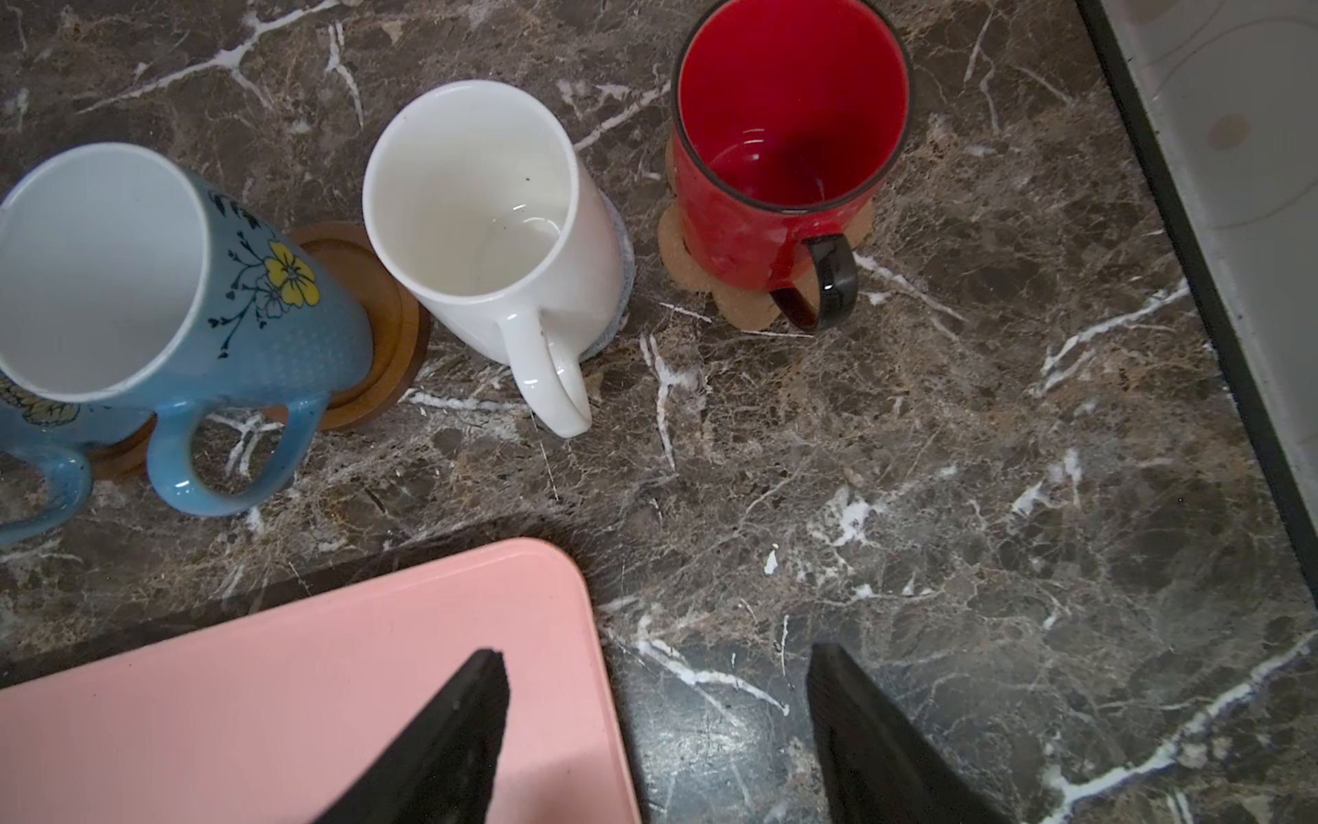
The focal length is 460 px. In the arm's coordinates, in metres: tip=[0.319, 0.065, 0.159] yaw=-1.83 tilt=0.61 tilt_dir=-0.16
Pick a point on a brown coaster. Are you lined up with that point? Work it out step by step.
Brown coaster: at (336, 242)
Spot straight below the gripper: (674, 554)
Error right in the image ≈ -0.190 m
Error up in the image ≈ 0.161 m
Image right, in the arm's axes = (cos(yaw), sin(yaw)) = (cos(-1.83), sin(-1.83)) = (-0.256, -0.967)
Image up, in the arm's axes = (-sin(yaw), cos(yaw)) = (0.967, -0.256)
Move = error right · image right + error up · image up = -0.190 · (-0.256, -0.967) + 0.161 · (0.967, -0.256) = (0.204, 0.143) m
Goal = tip + move = (0.319, 0.065) + (0.204, 0.143) = (0.523, 0.208) m
Distance to move = √(0.204² + 0.143²) = 0.249 m
Lined up (within 0.02 m)? 0.249 ≥ 0.02, so no
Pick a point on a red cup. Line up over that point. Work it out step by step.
Red cup: at (793, 73)
Spot straight below the gripper: (674, 554)
Error right in the image ≈ 0.056 m
Error up in the image ≈ 0.200 m
Image right, in the arm's axes = (cos(yaw), sin(yaw)) = (cos(-1.83), sin(-1.83)) = (-0.256, -0.967)
Image up, in the arm's axes = (-sin(yaw), cos(yaw)) = (0.967, -0.256)
Move = error right · image right + error up · image up = 0.056 · (-0.256, -0.967) + 0.200 · (0.967, -0.256) = (0.179, -0.105) m
Goal = tip + move = (0.319, 0.065) + (0.179, -0.105) = (0.498, -0.040) m
Distance to move = √(0.179² + (-0.105)²) = 0.208 m
Lined up to begin with (within 0.02 m)? 0.208 ≥ 0.02, so no
